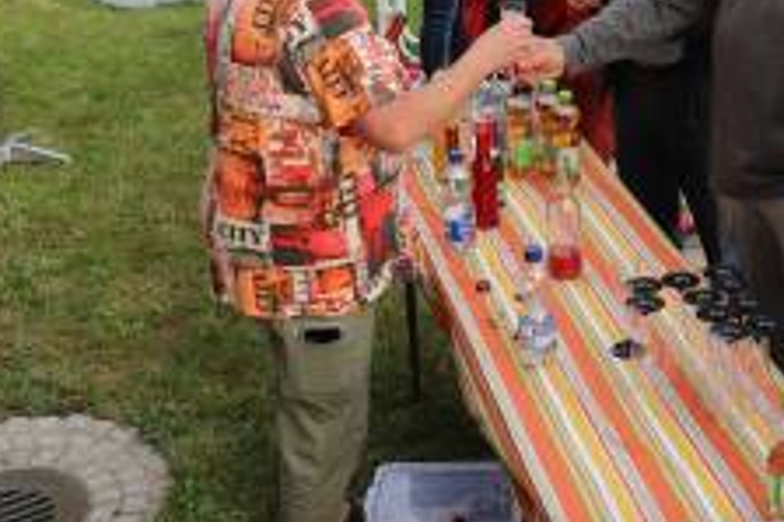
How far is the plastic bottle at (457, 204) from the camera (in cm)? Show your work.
Edges: (452, 149), (461, 247)
Physical size ≈ 29.7 cm
Size in pixels = sqrt((461 - 452)^2 + (247 - 149)^2) = 98 px
Focal length ≈ 1480 px
Depth = focal length * physical size / size in pixels = 1480 * 29.7 / 98 = 448.5 cm
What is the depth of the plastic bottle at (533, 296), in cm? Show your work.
Edges: (535, 239), (535, 367)
Physical size ≈ 31.7 cm
Size in pixels = 367 - 239 = 128 px
Depth = focal length * physical size / size in pixels = 1480 * 31.7 / 128 = 366.5 cm
